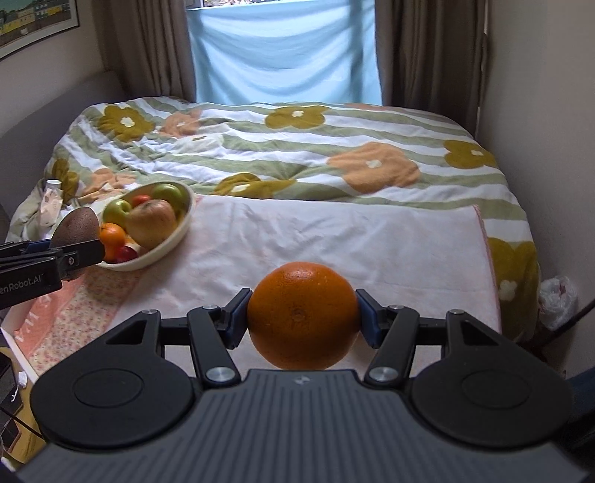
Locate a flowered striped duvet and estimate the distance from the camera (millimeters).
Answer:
[335,149], 940 millimeters

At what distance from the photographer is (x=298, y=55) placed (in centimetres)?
137.7

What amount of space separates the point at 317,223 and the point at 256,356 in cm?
20.4

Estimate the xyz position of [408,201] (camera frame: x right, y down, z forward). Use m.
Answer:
(0.297, -0.075, 0.722)

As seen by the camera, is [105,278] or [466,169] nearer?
[105,278]

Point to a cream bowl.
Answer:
(179, 232)

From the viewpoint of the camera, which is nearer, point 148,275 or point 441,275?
point 441,275

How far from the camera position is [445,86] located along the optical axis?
1176mm

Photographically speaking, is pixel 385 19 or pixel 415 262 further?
pixel 385 19

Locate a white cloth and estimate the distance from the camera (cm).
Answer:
(335, 238), 37.2 cm

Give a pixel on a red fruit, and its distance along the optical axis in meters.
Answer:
(125, 255), 0.336 meters

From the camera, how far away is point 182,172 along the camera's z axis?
36.59 inches

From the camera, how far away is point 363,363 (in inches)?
9.60

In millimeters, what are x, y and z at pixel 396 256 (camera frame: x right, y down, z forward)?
(123, 37, 339)

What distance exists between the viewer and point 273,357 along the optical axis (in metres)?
0.11

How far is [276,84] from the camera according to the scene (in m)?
1.51

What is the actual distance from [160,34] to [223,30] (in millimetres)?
385

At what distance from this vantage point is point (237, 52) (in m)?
1.41

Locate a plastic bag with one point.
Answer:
(558, 297)

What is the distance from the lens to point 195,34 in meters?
1.32

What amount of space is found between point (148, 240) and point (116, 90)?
169.2 centimetres

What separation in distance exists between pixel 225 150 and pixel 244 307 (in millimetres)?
982

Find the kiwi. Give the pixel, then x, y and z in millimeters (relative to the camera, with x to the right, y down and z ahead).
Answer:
(76, 225), at (-176, -2, 165)
